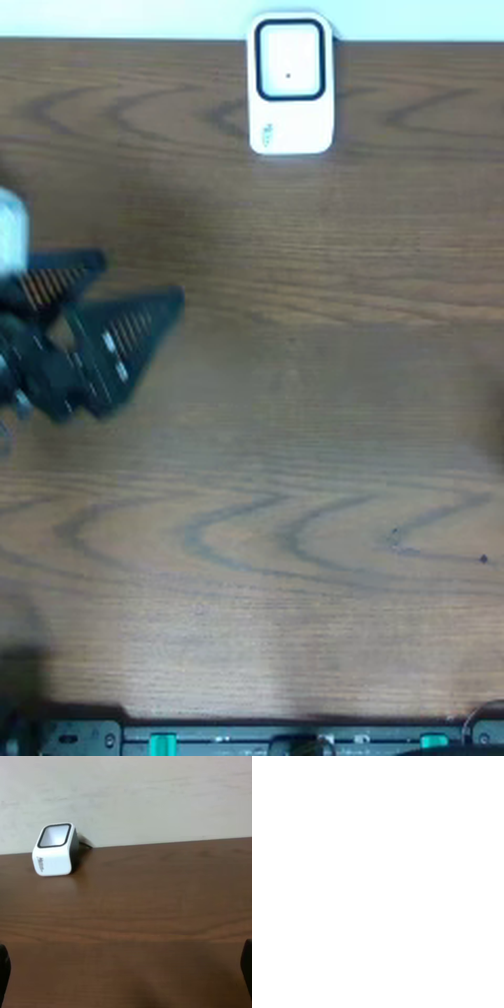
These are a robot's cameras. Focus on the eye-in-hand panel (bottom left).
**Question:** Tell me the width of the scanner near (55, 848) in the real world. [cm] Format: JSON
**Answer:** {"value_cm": 10.0}

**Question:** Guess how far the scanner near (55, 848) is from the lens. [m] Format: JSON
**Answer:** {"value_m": 0.484}

